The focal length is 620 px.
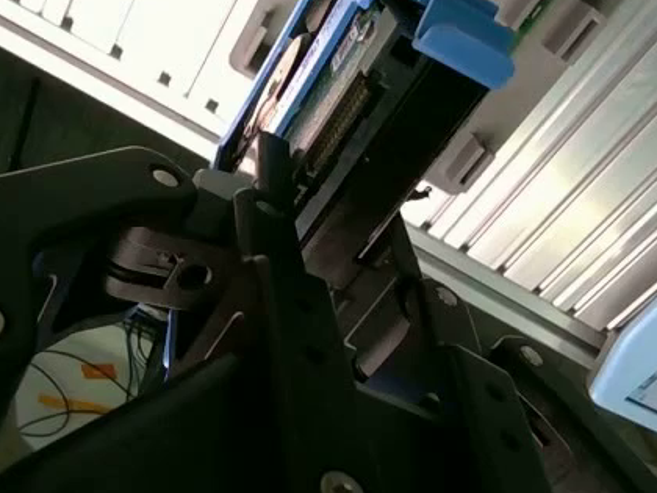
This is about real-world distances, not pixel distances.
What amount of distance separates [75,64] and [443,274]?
13.42 inches

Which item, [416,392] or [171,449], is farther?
[416,392]

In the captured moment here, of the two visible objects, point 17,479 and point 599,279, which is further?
point 599,279

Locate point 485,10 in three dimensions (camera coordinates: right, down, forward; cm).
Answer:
(3.1, -4.7, 12.7)

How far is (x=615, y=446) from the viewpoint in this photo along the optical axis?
10.9 centimetres

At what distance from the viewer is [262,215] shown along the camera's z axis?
11.4 cm

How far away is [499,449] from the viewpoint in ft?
0.29

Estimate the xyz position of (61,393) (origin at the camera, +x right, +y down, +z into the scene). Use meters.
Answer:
(-0.679, 0.375, 1.513)

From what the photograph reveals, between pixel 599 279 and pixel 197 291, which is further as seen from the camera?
pixel 599 279

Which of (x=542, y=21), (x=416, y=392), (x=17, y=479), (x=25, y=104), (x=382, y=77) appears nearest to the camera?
(x=17, y=479)

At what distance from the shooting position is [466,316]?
128 millimetres

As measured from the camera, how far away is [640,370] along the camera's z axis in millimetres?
541

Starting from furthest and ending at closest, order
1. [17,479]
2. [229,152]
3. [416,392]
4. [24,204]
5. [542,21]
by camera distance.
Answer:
[542,21], [229,152], [416,392], [24,204], [17,479]

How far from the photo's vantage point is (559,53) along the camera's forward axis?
0.42 metres

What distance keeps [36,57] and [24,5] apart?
3.6 cm

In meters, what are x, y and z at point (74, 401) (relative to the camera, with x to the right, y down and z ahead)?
(-0.649, 0.397, 1.522)

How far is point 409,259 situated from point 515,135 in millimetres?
367

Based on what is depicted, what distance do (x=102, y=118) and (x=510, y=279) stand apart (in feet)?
3.37

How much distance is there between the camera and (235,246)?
0.359 feet

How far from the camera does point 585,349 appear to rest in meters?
0.58

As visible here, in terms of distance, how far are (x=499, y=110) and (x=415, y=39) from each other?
35.8cm

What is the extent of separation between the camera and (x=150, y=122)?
1.527ft

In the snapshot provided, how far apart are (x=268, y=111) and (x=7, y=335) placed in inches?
5.56
